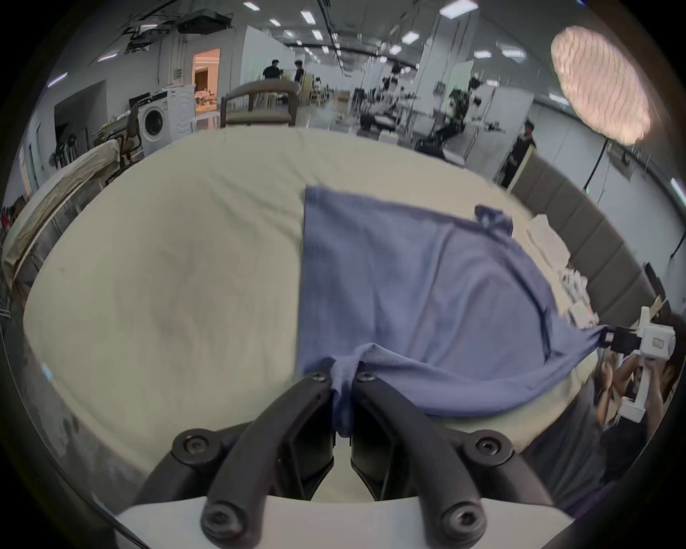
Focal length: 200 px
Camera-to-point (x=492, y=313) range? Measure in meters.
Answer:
0.265 meters
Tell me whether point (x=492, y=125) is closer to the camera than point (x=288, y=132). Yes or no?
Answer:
no
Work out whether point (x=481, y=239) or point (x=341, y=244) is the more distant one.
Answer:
point (x=481, y=239)
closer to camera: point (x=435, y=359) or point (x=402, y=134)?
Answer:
point (x=435, y=359)
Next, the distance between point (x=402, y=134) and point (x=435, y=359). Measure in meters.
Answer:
4.396 meters
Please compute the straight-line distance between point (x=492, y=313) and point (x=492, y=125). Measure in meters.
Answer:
2.908 meters
